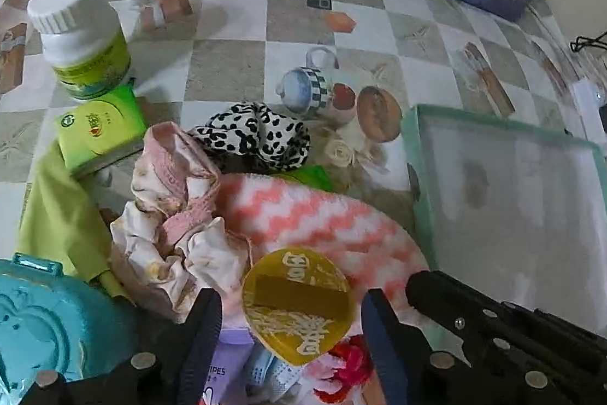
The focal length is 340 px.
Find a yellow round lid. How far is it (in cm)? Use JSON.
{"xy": [299, 306], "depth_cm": 13.9}
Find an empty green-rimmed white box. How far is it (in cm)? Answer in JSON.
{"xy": [520, 218], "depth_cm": 25.1}
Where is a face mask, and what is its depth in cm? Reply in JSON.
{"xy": [269, 374], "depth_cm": 17.5}
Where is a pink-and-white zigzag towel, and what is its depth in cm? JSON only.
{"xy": [323, 218], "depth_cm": 18.2}
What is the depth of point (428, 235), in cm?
20.8
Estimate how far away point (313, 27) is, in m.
0.275
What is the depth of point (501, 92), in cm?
29.3
